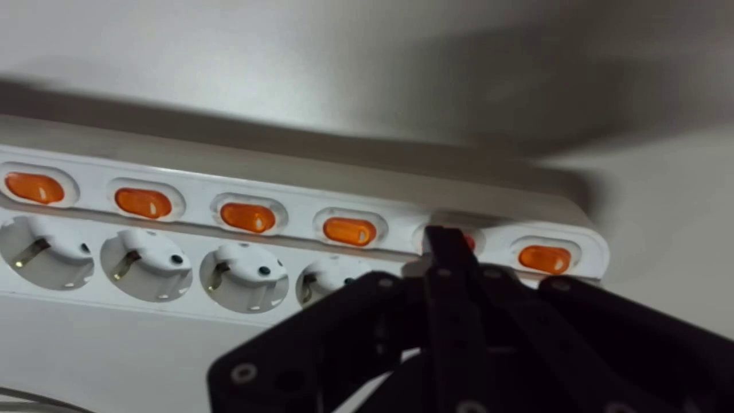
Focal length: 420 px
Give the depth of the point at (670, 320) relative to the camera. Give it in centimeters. Its depth is about 10.6 cm.
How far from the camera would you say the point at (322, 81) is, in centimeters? 18.1 cm, roughly.
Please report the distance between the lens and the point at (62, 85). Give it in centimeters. 18.3 cm from the camera.
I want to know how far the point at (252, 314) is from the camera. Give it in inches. The camera is 7.7 in from the point at (252, 314).
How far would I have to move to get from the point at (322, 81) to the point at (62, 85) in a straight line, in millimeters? Somewhere around 113 mm.
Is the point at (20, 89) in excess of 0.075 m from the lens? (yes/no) yes
